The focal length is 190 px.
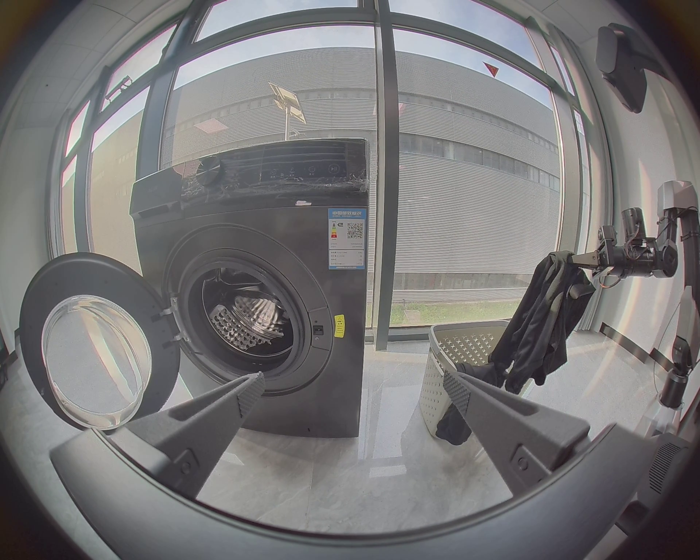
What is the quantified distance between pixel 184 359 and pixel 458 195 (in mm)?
1394

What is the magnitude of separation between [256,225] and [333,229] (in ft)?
0.471

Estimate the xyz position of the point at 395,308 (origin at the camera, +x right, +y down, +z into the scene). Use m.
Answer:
(0.283, 0.171, 1.117)

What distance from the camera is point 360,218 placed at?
0.323m

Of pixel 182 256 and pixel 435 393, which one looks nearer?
pixel 182 256

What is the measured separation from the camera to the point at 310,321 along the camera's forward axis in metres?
0.395

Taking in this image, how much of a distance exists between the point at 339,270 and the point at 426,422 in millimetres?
656

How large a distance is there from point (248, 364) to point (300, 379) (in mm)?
168

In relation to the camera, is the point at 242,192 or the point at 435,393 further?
the point at 435,393

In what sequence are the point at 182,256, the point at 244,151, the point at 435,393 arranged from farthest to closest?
the point at 435,393 > the point at 182,256 > the point at 244,151

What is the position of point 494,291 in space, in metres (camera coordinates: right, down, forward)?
(1.001, 0.077, 1.107)

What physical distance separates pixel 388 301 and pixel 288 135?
39.59 inches

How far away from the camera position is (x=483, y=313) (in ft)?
3.793

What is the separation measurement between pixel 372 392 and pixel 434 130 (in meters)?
1.315

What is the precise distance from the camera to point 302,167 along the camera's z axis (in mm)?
289

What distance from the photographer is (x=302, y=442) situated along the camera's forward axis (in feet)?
1.711

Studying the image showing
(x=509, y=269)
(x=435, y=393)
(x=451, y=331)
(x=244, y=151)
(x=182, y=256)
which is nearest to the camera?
(x=244, y=151)

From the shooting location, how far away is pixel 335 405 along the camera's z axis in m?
0.470

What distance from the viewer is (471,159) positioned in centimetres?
83.4

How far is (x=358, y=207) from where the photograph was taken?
318 millimetres

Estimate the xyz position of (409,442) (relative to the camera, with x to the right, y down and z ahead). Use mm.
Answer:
(210, 567, 514)

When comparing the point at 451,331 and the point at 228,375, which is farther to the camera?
the point at 451,331

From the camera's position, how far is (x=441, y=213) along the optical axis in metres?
0.943
